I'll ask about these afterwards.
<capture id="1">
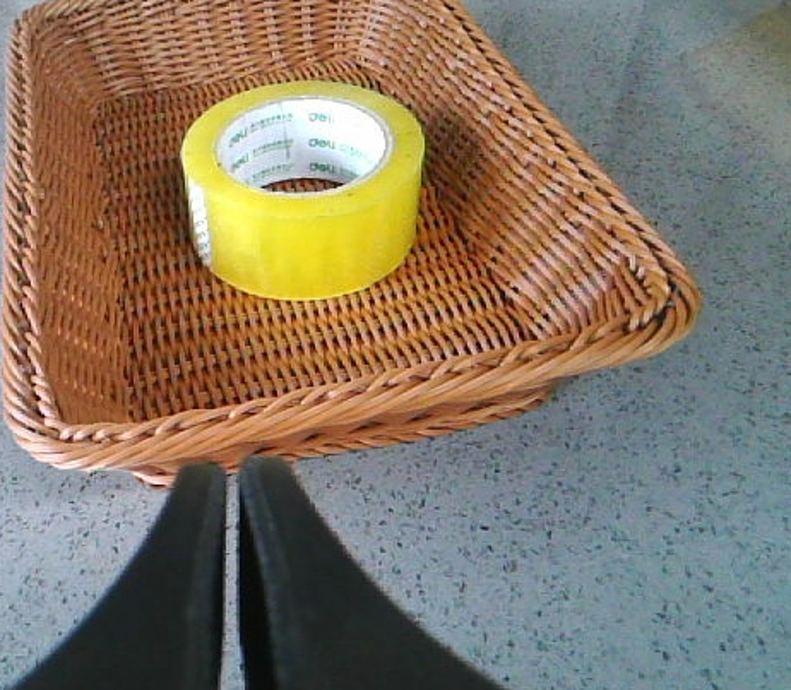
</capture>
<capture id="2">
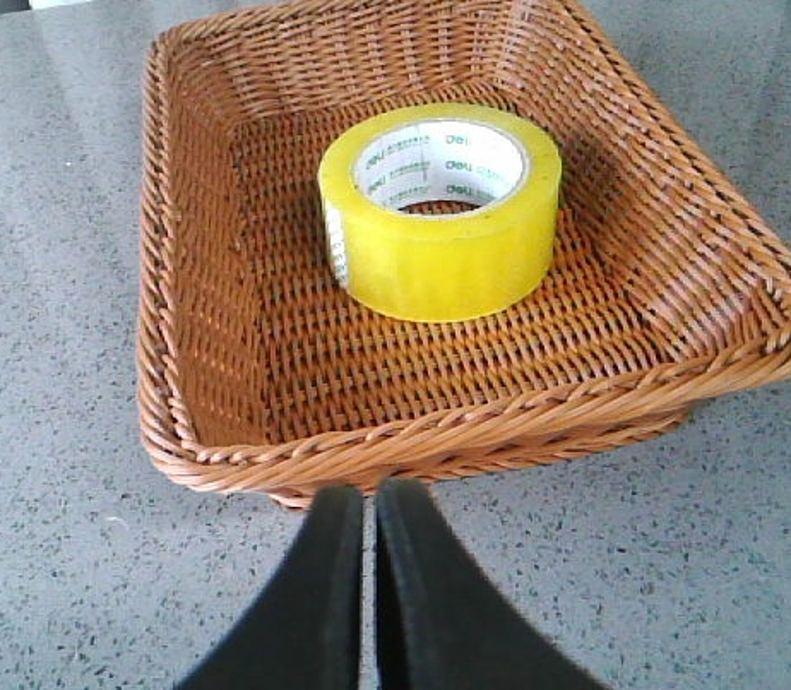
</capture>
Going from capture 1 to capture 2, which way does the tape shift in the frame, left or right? right
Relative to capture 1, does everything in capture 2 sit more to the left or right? right
